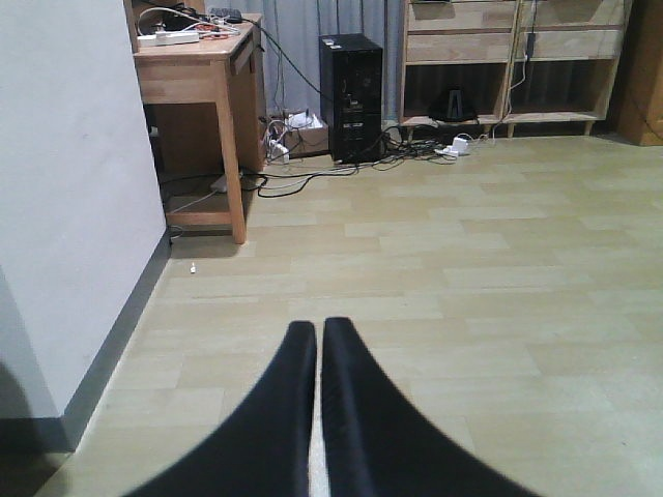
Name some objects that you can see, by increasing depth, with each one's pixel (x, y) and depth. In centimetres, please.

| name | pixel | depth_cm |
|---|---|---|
| wooden desk | [225, 74] | 172.3 |
| white power strip | [160, 38] | 179.2 |
| small white object | [220, 185] | 248.4 |
| black computer tower | [350, 64] | 250.2 |
| small white object | [460, 145] | 282.0 |
| white power adapter | [278, 152] | 282.2 |
| brown wooden cabinet | [638, 101] | 284.4 |
| wooden shelf | [514, 67] | 287.1 |
| wooden shelf | [483, 118] | 303.2 |
| gray curtain | [296, 25] | 304.3 |

